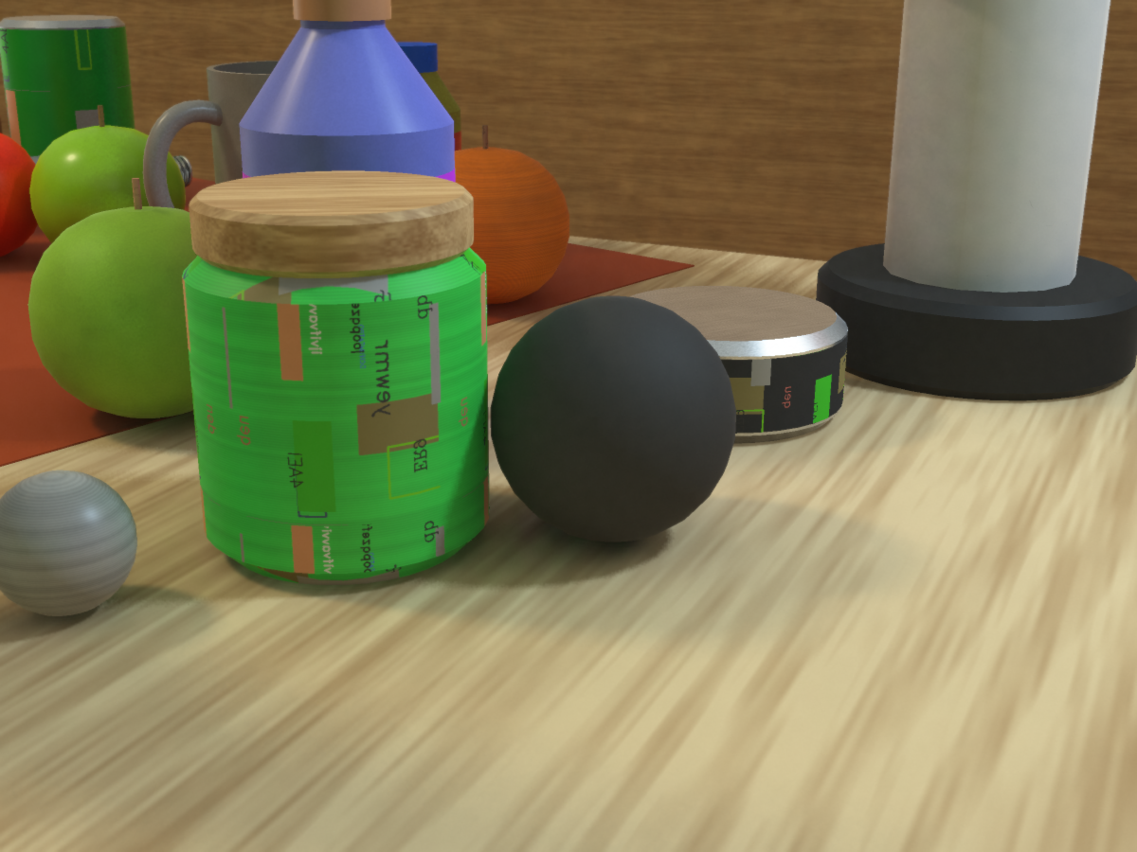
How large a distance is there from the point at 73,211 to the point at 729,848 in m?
0.521

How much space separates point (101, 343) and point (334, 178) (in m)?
0.114

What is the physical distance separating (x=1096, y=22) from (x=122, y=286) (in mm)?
346

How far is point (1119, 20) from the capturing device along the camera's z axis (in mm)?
3012

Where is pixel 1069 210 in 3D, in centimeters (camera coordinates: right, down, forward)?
(18.4, -7.9, 51.5)

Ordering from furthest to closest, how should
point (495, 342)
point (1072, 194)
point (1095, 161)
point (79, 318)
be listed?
point (1095, 161) → point (495, 342) → point (1072, 194) → point (79, 318)

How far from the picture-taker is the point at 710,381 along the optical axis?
360 mm

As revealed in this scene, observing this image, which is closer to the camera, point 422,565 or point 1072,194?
point 422,565

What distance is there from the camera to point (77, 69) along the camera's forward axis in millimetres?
831

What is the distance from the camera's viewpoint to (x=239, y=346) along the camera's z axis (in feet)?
1.105

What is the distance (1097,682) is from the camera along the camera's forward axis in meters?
0.314

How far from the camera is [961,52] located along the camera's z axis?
19.52 inches

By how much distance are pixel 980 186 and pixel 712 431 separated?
204 millimetres

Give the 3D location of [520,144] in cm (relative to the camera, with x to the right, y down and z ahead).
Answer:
(-12.2, -71.7, 356.0)

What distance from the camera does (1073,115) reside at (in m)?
0.501

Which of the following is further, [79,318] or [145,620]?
[79,318]

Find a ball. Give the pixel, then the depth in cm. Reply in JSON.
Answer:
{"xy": [64, 542], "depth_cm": 32.4}

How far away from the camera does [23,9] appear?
3.938 m
